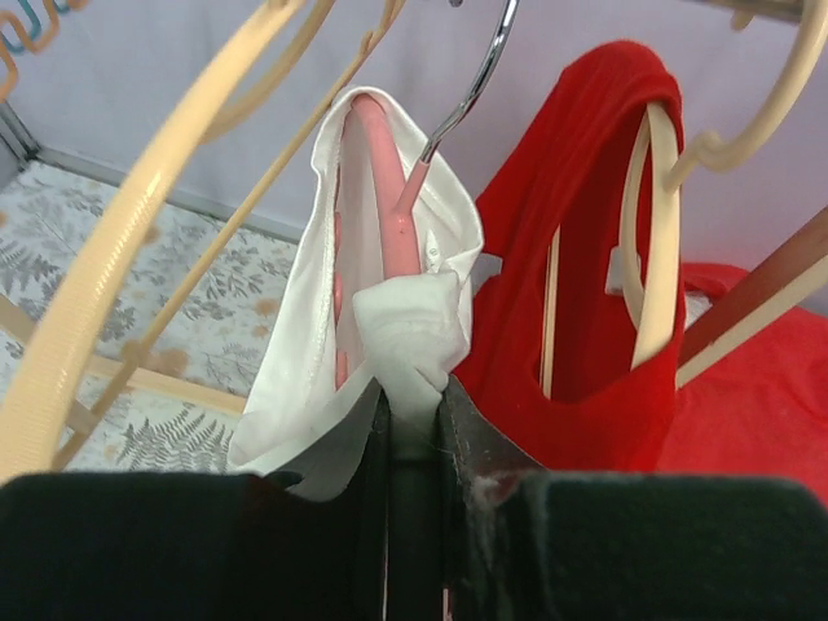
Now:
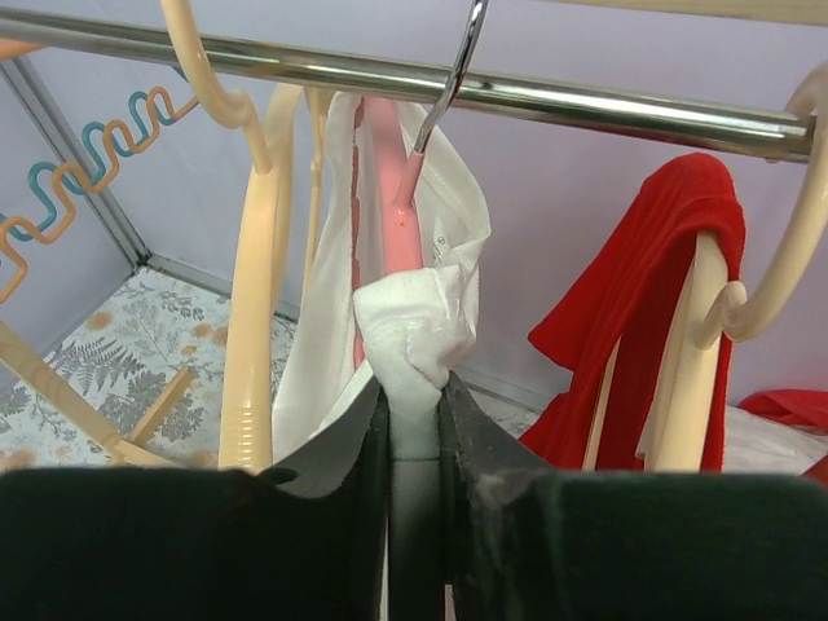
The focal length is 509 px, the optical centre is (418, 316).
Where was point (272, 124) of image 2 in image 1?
out of view
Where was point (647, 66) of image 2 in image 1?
out of view
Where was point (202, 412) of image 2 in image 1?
[133, 311]
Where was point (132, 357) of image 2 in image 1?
[41, 259]
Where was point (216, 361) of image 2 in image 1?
[142, 261]
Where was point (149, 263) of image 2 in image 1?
[40, 157]
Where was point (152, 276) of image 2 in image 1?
[47, 171]
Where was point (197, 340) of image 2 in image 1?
hidden
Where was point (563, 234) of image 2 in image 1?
[501, 122]
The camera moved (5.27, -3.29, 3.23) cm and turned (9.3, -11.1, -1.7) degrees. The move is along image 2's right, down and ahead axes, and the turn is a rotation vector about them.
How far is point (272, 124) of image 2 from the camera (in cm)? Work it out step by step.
Match in image 1: out of view, so can't triangulate
Depth by eye ≈ 17.8 cm
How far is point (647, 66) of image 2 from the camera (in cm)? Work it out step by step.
Match in image 1: out of view, so can't triangulate
Depth by eye ≈ 35.1 cm
